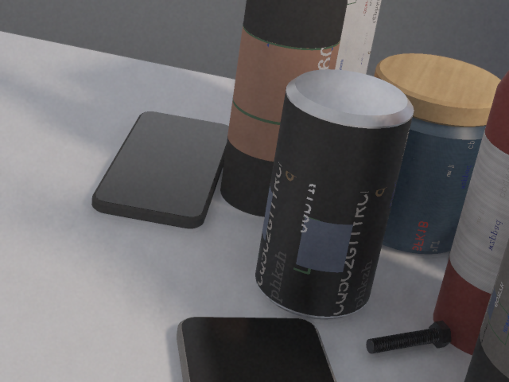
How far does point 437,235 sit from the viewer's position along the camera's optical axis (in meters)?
0.574

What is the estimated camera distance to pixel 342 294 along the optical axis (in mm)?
500

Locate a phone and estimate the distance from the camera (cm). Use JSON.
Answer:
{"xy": [165, 171], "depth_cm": 61.8}

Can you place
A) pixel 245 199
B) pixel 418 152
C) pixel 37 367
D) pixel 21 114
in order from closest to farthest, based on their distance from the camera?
pixel 37 367 → pixel 418 152 → pixel 245 199 → pixel 21 114

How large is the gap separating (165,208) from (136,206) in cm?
1.7

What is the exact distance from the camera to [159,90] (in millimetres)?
756

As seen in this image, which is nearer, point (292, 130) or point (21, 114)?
point (292, 130)

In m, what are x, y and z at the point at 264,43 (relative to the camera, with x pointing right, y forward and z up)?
(0.006, 0.550, 0.086)

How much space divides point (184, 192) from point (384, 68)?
0.481 feet

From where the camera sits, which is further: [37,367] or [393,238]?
[393,238]

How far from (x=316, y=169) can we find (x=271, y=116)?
109 mm

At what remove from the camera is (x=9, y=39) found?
0.808 meters

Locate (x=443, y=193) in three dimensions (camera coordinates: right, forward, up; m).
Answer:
(0.112, 0.560, -0.002)

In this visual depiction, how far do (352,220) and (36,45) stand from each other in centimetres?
42.6

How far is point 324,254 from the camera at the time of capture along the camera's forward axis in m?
0.486

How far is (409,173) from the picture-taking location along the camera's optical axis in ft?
1.827

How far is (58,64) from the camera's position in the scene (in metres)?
0.774

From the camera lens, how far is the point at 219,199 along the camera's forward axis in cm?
61.3
